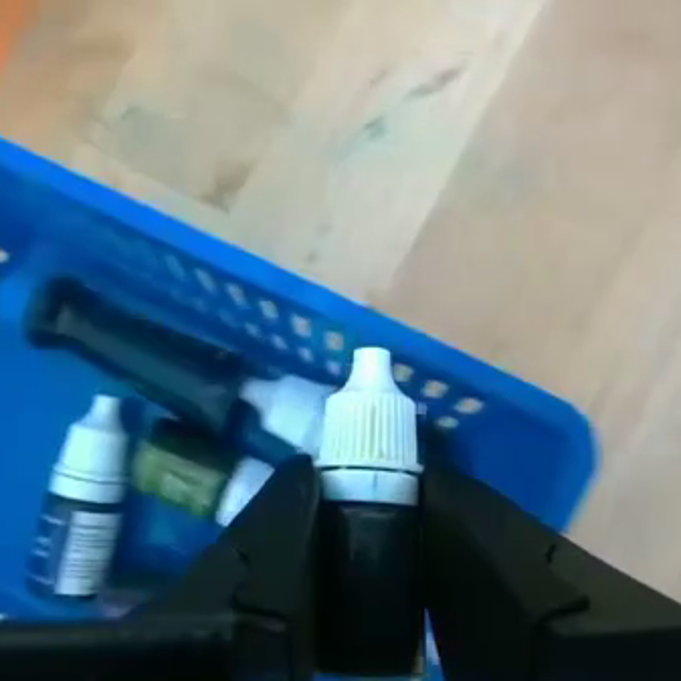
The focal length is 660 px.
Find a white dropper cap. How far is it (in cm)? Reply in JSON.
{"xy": [370, 431], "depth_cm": 9.6}
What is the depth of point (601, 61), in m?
0.166
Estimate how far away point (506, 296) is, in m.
0.164
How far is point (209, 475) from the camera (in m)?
0.153
